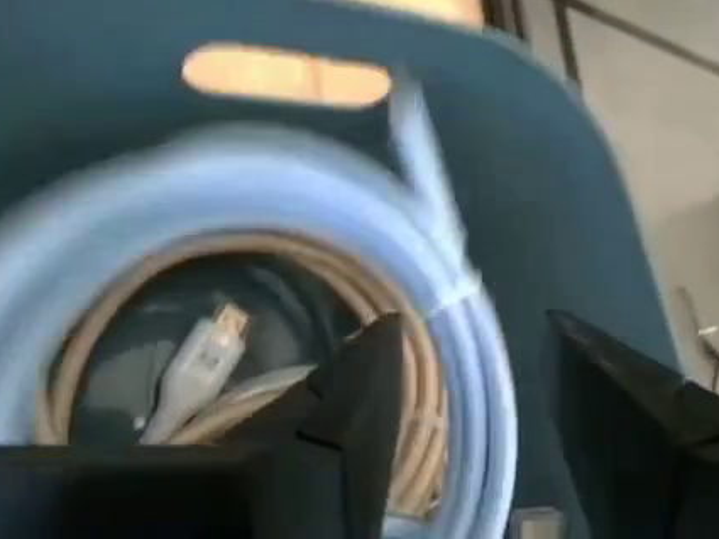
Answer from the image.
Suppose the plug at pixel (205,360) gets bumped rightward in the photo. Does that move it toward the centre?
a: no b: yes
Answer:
b: yes
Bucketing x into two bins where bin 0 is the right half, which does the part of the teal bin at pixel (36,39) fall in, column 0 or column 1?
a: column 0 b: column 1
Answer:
b: column 1
